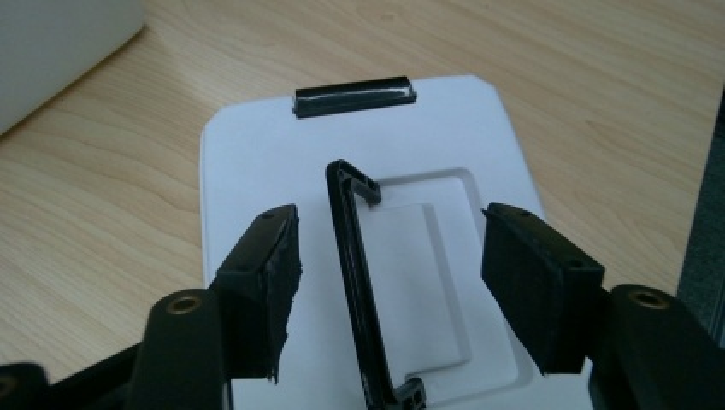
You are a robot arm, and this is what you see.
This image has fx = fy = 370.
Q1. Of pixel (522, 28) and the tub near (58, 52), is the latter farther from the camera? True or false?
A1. false

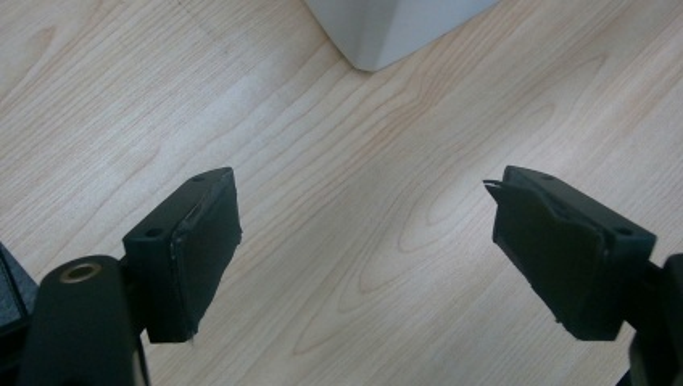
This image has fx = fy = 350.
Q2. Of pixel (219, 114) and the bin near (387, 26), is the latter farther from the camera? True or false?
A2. false

